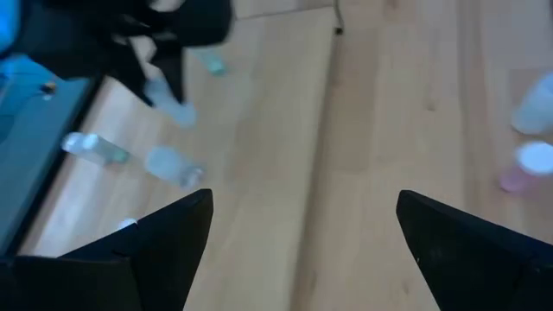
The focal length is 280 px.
[request] How close are the fingertips to the pink bottle at (532,167), distance-wise in centimeters? Round it. Format: JSON
[reply] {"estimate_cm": 22}
